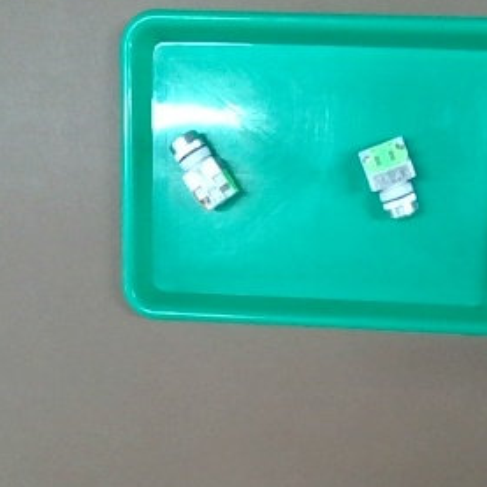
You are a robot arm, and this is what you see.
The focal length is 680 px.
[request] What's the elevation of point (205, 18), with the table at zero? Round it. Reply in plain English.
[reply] Point (205, 18) is 2 centimetres above the table.
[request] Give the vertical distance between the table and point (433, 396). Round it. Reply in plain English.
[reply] Relative to the table, the height of point (433, 396) is 0 centimetres.
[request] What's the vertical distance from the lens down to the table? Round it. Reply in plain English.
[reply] The camera is 59 centimetres above the table.
